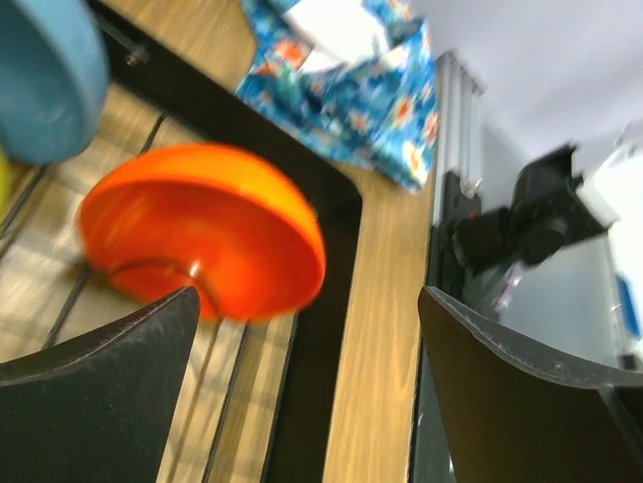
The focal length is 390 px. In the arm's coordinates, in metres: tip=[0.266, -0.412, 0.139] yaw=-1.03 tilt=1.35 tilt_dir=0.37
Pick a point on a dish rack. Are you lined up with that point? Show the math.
Dish rack: at (251, 422)
Spot straight below the gripper: (196, 341)
Error right in the image ≈ 0.042 m
Error up in the image ≈ -0.045 m
Image right, in the arm's axes = (cos(yaw), sin(yaw)) = (cos(-1.03), sin(-1.03)) = (0.515, -0.857)
Image up, in the arm's axes = (-sin(yaw), cos(yaw)) = (0.857, 0.515)
Move = error right × image right + error up × image up = 0.042 × (0.515, -0.857) + (-0.045) × (0.857, 0.515) = (-0.017, -0.059) m
Goal = tip + move = (0.266, -0.412) + (-0.017, -0.059) = (0.249, -0.471) m
Length of the move = √((-0.017)² + (-0.059)²) = 0.061 m
Lined up (within 0.02 m)? 0.061 ≥ 0.02, so no
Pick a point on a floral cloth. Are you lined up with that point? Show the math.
Floral cloth: at (365, 115)
Spot straight below the gripper: (196, 341)
Error right in the image ≈ 0.092 m
Error up in the image ≈ 0.180 m
Image right, in the arm's axes = (cos(yaw), sin(yaw)) = (cos(-1.03), sin(-1.03)) = (0.515, -0.857)
Image up, in the arm's axes = (-sin(yaw), cos(yaw)) = (0.857, 0.515)
Move = error right × image right + error up × image up = 0.092 × (0.515, -0.857) + 0.180 × (0.857, 0.515) = (0.202, 0.014) m
Goal = tip + move = (0.266, -0.412) + (0.202, 0.014) = (0.468, -0.398) m
Length of the move = √(0.202² + 0.014²) = 0.202 m
Lined up (within 0.02 m)? 0.202 ≥ 0.02, so no
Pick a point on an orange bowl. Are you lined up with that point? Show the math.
Orange bowl: at (171, 191)
Spot straight below the gripper: (196, 341)
Error right in the image ≈ -0.049 m
Error up in the image ≈ 0.042 m
Image right, in the arm's axes = (cos(yaw), sin(yaw)) = (cos(-1.03), sin(-1.03)) = (0.515, -0.857)
Image up, in the arm's axes = (-sin(yaw), cos(yaw)) = (0.857, 0.515)
Move = error right × image right + error up × image up = -0.049 × (0.515, -0.857) + 0.042 × (0.857, 0.515) = (0.011, 0.064) m
Goal = tip + move = (0.266, -0.412) + (0.011, 0.064) = (0.277, -0.348) m
Length of the move = √(0.011² + 0.064²) = 0.065 m
Lined up (within 0.02 m)? 0.065 ≥ 0.02, so no
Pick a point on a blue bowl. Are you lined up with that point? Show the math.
Blue bowl: at (54, 72)
Spot straight below the gripper: (196, 341)
Error right in the image ≈ -0.099 m
Error up in the image ≈ 0.083 m
Image right, in the arm's axes = (cos(yaw), sin(yaw)) = (cos(-1.03), sin(-1.03)) = (0.515, -0.857)
Image up, in the arm's axes = (-sin(yaw), cos(yaw)) = (0.857, 0.515)
Move = error right × image right + error up × image up = -0.099 × (0.515, -0.857) + 0.083 × (0.857, 0.515) = (0.020, 0.128) m
Goal = tip + move = (0.266, -0.412) + (0.020, 0.128) = (0.286, -0.284) m
Length of the move = √(0.020² + 0.128²) = 0.130 m
Lined up (within 0.02 m)? 0.130 ≥ 0.02, so no
